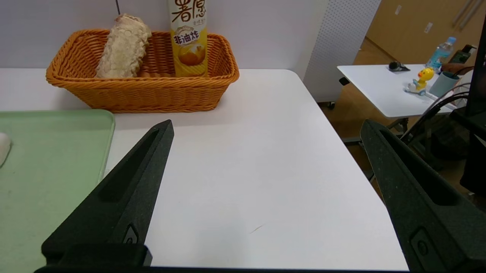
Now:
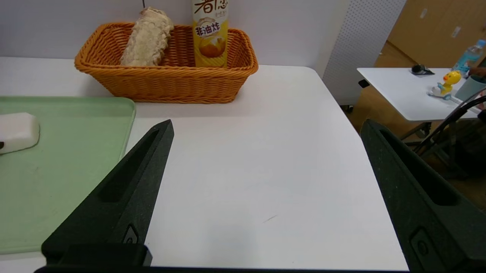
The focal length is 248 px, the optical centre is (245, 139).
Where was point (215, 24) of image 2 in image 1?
[194, 32]
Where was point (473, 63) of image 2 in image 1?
[444, 59]
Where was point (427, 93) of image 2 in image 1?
[404, 89]
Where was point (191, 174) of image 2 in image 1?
[176, 187]
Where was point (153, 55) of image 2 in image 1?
[131, 64]
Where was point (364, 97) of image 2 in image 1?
[345, 93]
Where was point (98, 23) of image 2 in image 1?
[70, 30]
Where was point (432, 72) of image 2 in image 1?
[407, 69]
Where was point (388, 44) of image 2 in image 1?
[367, 40]
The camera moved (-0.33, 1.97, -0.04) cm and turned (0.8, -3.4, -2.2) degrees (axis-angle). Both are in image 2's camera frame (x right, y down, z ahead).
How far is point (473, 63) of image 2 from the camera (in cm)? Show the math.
Same point in image 1: (444, 59)
Lens distortion: small
Without the rotation = (444, 59) rotated by (-0.8, 3.4, 2.2) degrees = (472, 67)
Parallax in y = 67 - 63 = 4 px, too small to triangulate
Depth by eye: about 126.9 cm
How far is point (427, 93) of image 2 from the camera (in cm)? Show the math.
Same point in image 1: (404, 89)
Lens distortion: small
Without the rotation = (404, 89) rotated by (-0.8, 3.4, 2.2) degrees = (427, 97)
Parallax in y = 97 - 93 = 4 px, too small to triangulate
Depth by eye: about 112.2 cm
